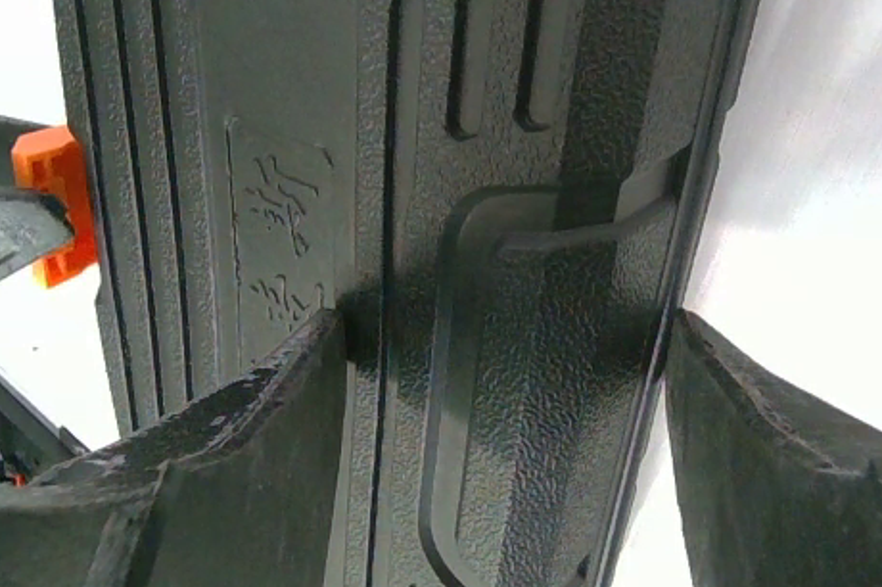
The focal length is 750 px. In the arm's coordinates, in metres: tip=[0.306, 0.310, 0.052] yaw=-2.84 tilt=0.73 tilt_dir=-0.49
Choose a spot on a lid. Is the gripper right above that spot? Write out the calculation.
Lid: pixel (384, 31)
Where the gripper would land: (512, 323)
Offset right in the image ≈ -0.008 m
Offset up in the image ≈ 0.059 m
Image right, in the arm's axes = (cos(yaw), sin(yaw)) = (cos(-2.84), sin(-2.84)) = (-0.955, -0.297)
Image up, in the arm's axes = (-sin(yaw), cos(yaw)) = (0.297, -0.955)
Move = offset right × image right + offset up × image up = -0.008 × (-0.955, -0.297) + 0.059 × (0.297, -0.955) = (0.025, -0.054) m
New position = tip + move = (0.306, 0.310) + (0.025, -0.054) = (0.331, 0.256) m
Distance to move = √(0.025² + (-0.054)²) = 0.060 m
Lined up (within 0.02 m)? 0.060 ≥ 0.02, so no
